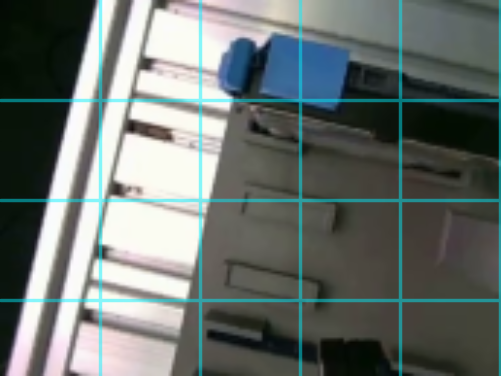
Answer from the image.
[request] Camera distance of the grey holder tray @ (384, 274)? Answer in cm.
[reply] Roughly 32.0 cm.
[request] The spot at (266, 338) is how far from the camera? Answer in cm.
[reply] Roughly 31.8 cm.
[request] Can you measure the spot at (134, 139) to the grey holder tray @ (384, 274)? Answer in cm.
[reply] Roughly 17.4 cm.
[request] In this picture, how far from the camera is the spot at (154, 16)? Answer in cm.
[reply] Roughly 34.1 cm.
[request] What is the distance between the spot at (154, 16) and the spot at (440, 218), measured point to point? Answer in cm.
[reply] Roughly 21.6 cm.
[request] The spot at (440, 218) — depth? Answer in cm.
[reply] Roughly 31.6 cm.
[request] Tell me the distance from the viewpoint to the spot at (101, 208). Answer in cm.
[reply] Roughly 34.7 cm.
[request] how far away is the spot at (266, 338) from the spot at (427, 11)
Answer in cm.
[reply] Roughly 22.0 cm.
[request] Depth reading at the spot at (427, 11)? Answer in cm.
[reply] Roughly 32.2 cm.
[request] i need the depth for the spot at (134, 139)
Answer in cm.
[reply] Roughly 34.3 cm.
